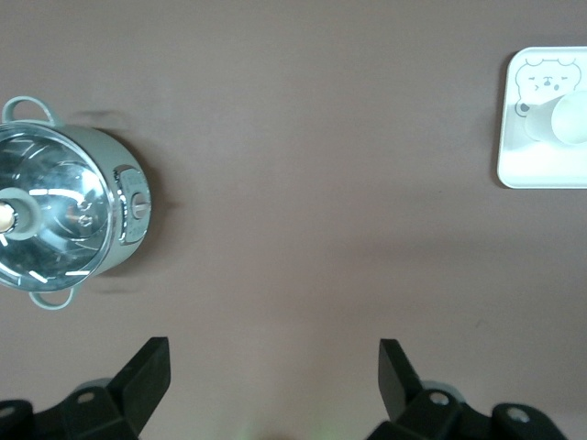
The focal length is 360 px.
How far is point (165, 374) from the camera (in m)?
0.148
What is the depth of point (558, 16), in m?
0.552
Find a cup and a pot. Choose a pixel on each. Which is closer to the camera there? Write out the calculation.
Cup: pixel (557, 121), depth ≈ 51.0 cm
Pot: pixel (76, 196), depth ≈ 57.1 cm
Comparison: 51.0 < 57.1
Closer to the camera: cup
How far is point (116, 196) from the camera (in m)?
0.497
